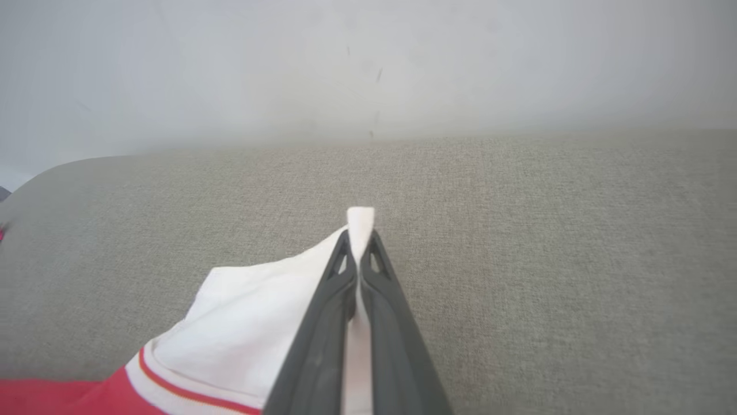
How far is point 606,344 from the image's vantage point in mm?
120

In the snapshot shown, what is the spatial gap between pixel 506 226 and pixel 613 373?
3.21 inches

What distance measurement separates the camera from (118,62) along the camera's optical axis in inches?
14.52

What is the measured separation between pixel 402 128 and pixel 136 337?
0.348 meters

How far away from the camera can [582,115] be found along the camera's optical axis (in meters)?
0.335

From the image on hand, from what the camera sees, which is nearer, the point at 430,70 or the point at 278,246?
the point at 278,246

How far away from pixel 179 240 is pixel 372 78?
27.0 centimetres

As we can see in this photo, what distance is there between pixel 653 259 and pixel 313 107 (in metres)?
0.369

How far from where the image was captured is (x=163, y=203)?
0.220 meters

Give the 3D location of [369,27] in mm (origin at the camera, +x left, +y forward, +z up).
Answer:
(-3, 298, 190)

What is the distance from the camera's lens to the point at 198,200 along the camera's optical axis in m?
0.216

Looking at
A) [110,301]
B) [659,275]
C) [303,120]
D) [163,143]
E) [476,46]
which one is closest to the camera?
[659,275]

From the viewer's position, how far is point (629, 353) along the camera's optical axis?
11.7 cm

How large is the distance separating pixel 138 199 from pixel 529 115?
42.2 centimetres

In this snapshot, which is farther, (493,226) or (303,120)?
(303,120)

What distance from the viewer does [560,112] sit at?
33.6cm

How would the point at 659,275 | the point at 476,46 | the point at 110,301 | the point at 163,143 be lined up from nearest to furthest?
1. the point at 659,275
2. the point at 110,301
3. the point at 476,46
4. the point at 163,143

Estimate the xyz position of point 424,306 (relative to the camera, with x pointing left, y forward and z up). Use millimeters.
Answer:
(-29, 141, -50)

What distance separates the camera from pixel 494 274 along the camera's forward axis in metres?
0.147

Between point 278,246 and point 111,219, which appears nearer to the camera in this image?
point 278,246

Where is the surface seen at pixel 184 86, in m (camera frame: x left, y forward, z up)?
(0.253, 0.387, 0.168)

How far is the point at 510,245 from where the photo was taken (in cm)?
15.7

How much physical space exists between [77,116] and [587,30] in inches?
29.03
